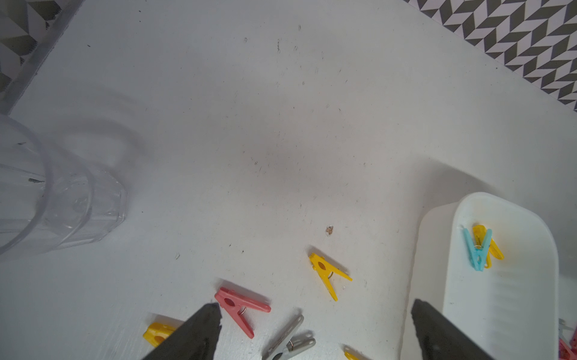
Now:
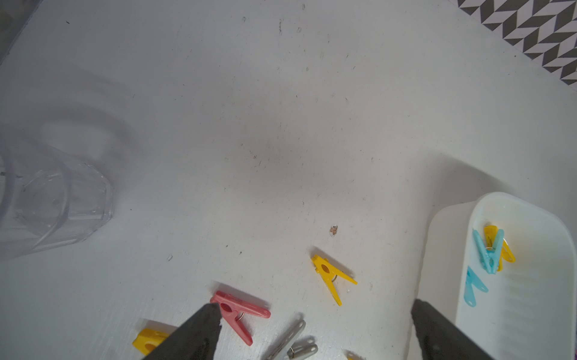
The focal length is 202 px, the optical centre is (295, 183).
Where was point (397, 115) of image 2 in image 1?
[387, 123]
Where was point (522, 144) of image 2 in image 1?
[506, 149]
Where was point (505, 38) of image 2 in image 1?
[486, 52]
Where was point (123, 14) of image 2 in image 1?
[137, 37]
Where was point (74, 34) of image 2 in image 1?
[94, 55]
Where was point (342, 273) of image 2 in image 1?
[337, 270]
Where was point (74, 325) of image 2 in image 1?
[89, 319]
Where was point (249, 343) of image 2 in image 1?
[251, 336]
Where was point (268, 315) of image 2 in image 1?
[268, 310]
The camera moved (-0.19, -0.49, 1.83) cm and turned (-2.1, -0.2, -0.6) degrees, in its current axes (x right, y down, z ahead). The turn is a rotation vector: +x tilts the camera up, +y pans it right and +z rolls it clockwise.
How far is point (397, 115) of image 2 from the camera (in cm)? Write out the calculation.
In image 1: (387, 123)
Lens distortion: small
Without the rotation = (387, 123) rotated by (2.1, 0.2, 0.6) degrees = (390, 116)
Shift in x = 390 − 397 = -7 px, too small to triangulate
Estimated depth ≈ 27.7 cm
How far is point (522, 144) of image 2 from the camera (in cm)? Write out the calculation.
In image 1: (506, 149)
Lens distortion: small
Without the rotation = (506, 149) rotated by (2.1, 0.2, 0.6) degrees = (509, 143)
Shift in x = 509 − 522 = -13 px
Pixels from centre = 509 − 295 = 214 px
Depth = (focal length × move right − pixels from centre × move ahead) / shift = (202 × (-0.19) − 214 × 1.83) / (-13) = (-38.38 − 391.62) / (-13) = -430 / (-13) = 33.1 cm
